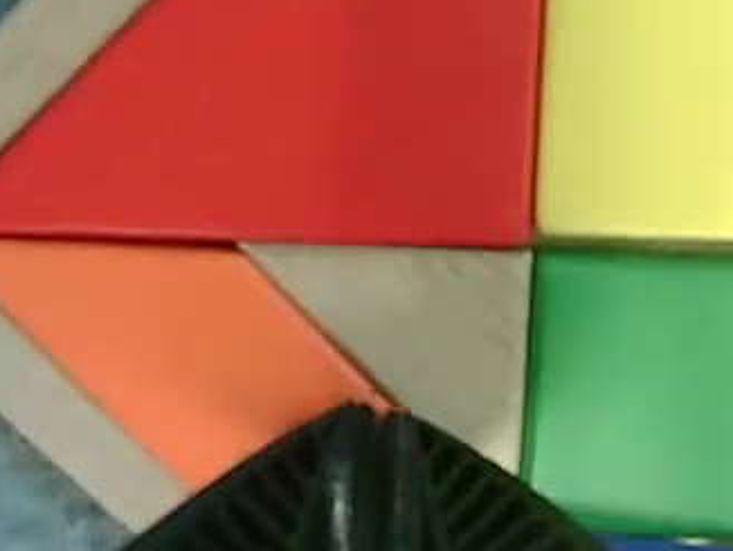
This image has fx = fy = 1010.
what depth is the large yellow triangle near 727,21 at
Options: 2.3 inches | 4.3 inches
4.3 inches
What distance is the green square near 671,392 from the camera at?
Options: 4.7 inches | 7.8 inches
4.7 inches
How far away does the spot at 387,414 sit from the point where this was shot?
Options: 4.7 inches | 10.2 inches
4.7 inches
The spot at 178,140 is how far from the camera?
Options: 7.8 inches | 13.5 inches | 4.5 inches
4.5 inches
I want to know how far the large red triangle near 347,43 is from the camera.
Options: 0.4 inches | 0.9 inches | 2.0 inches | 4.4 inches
4.4 inches
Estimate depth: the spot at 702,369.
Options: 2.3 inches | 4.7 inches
4.7 inches
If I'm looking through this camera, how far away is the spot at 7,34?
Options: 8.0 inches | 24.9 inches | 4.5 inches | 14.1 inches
4.5 inches
